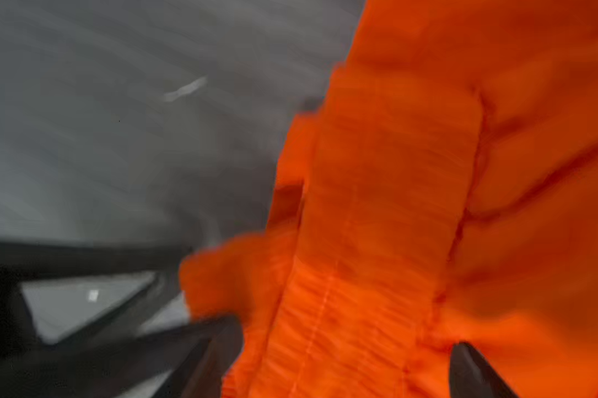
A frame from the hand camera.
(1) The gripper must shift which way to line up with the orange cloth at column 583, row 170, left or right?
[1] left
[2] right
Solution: 2
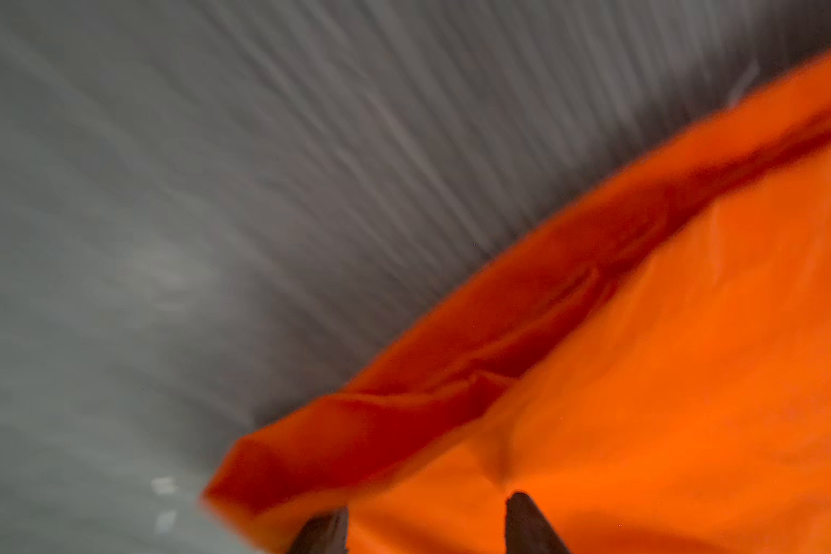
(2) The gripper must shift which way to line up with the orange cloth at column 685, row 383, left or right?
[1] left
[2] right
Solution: 2
